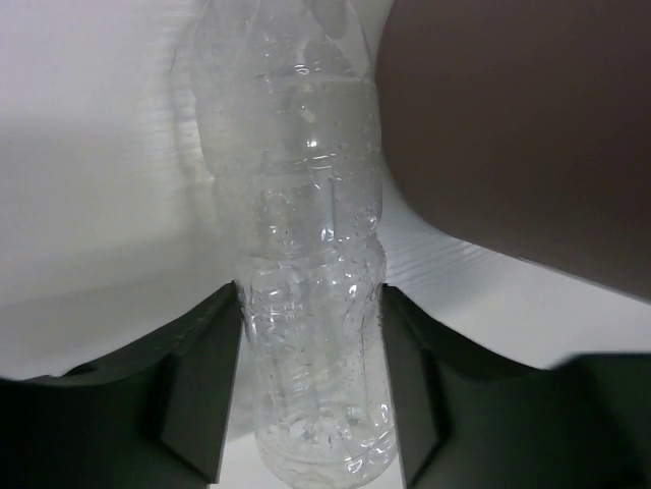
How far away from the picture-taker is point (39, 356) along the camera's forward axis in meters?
0.146

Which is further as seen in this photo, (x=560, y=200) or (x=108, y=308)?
(x=108, y=308)

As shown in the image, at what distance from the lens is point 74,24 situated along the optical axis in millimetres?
132

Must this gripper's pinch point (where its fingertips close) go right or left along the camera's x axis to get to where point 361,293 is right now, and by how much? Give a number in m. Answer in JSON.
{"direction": "right", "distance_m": 0.018}

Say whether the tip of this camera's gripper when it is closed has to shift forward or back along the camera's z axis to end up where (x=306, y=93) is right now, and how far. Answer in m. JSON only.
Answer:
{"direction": "back", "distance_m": 0.022}

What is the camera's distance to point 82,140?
0.457ft

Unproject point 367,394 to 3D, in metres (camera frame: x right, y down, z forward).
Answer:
(0.015, 0.057, 0.152)

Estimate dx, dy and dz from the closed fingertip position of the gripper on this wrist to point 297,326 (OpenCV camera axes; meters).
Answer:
(-0.004, 0.010, -0.011)

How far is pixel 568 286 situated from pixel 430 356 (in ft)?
0.803

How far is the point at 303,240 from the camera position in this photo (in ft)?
0.440

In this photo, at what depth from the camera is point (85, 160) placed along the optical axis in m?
0.141

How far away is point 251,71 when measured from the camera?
12.7 cm

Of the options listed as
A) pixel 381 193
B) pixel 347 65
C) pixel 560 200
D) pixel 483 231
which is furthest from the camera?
pixel 381 193

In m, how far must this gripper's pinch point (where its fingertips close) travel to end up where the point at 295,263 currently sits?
0.020

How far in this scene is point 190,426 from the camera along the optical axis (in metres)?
0.093

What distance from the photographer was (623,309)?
1.034ft

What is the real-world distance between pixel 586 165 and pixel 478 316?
0.158 meters

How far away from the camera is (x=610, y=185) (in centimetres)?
9.7

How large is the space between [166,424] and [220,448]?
0.146 feet

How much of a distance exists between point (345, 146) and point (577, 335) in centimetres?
25.8

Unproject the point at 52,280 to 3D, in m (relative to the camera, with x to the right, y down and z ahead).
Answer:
(-0.101, 0.013, 0.143)

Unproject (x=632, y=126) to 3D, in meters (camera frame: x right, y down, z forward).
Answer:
(0.068, -0.026, 0.088)

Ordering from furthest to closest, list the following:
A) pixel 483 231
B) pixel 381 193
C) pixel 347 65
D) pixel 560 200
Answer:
1. pixel 381 193
2. pixel 483 231
3. pixel 347 65
4. pixel 560 200

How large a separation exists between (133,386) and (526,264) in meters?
0.245

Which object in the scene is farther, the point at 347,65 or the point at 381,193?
the point at 381,193

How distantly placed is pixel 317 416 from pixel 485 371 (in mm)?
94

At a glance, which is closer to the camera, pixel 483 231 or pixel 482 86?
pixel 482 86
